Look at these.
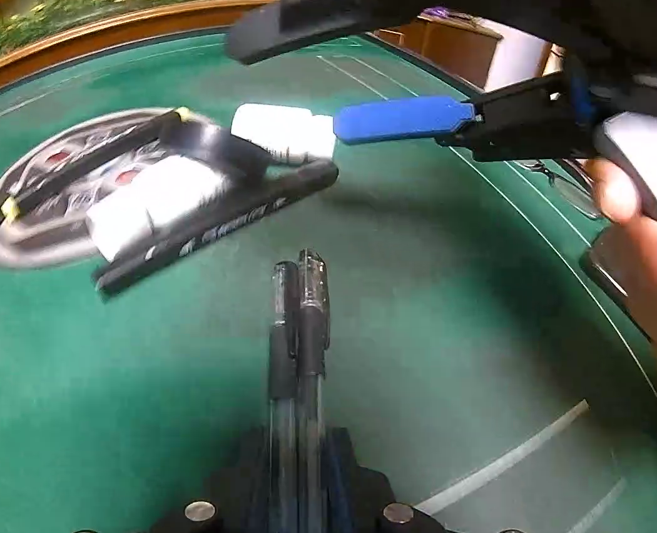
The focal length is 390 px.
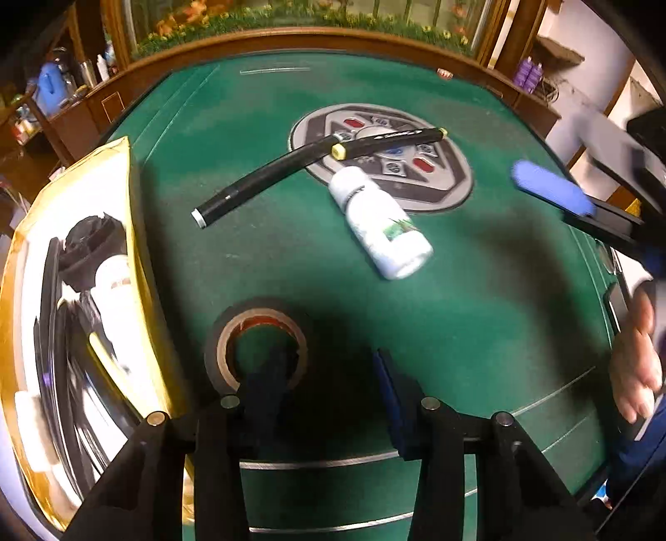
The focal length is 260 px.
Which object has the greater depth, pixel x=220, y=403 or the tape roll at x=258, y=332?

the tape roll at x=258, y=332

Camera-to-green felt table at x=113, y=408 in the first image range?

12.7 cm

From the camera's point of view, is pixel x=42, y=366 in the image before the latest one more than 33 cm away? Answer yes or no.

no

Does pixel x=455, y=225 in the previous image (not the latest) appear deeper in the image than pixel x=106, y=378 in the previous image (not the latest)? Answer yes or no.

yes

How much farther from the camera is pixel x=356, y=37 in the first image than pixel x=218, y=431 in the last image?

49.6 cm

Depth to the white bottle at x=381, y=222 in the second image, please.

14.6 cm

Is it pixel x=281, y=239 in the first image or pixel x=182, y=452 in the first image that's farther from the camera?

pixel x=281, y=239 in the first image

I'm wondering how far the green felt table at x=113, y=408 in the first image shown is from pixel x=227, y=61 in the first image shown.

41.7 cm

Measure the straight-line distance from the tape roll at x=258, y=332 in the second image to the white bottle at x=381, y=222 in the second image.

9.7 cm

